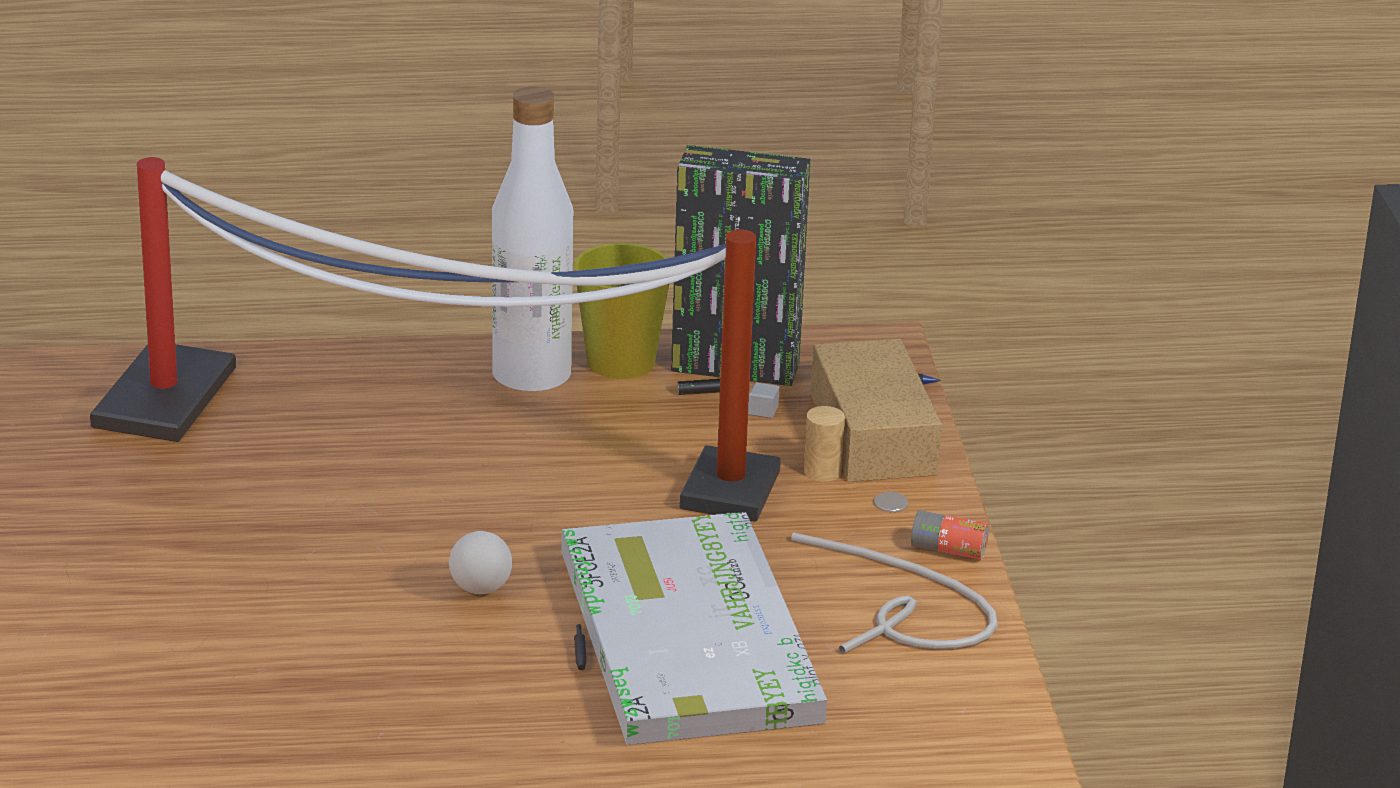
distance from camera to pixel (x=755, y=517)? A rough figure will do. Spell it out.

two hundred thirty-three centimetres

how far is it the coin at (x=890, y=502) to the cylinder at (x=824, y=443)
A rough figure will do. Spell it out.

six centimetres

Estimate how far from the lens the bottle at (x=532, y=246) is. A rough figure will do. Spell it out.

two hundred forty-two centimetres

I want to know how far the cylinder at (x=824, y=443) is from the camera. A rough figure will do. Spell it out.

two hundred thirty-six centimetres

What's the z-distance of the battery at (x=698, y=386) from the camera? A rough figure will do. Spell it out.

two hundred forty-eight centimetres

Estimate the distance from the camera to the coin at (x=890, y=502). A rough figure will do. Spell it out.

two hundred thirty-five centimetres

